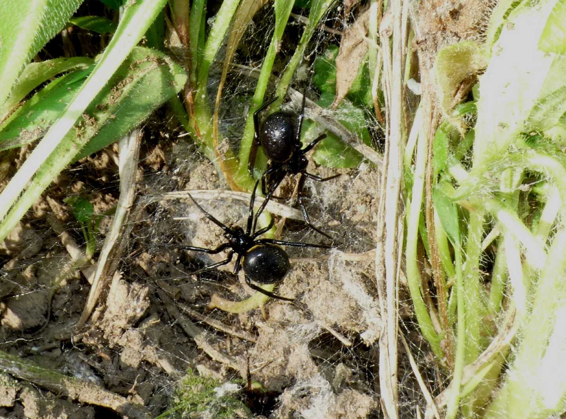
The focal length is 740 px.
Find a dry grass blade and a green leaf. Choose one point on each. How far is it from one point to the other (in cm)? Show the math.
Dry grass blade: pixel (117, 224), depth ~ 11.4 cm
Green leaf: pixel (132, 96), depth ~ 10.4 cm
Offset in the image plane ~ 1.9 cm
Depth offset = 11.4 - 10.4 = 1.0 cm
Distance = sqrt(offset in the image plane**2 + depth offset**2) = sqrt(1.9**2 + 1.0**2) = 2.1 cm
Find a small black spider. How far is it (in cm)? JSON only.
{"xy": [252, 251], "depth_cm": 11.8}
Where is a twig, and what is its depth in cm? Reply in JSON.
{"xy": [198, 334], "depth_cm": 11.8}
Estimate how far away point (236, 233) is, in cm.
12.3
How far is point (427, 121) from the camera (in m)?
0.104
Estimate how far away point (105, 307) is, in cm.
11.6
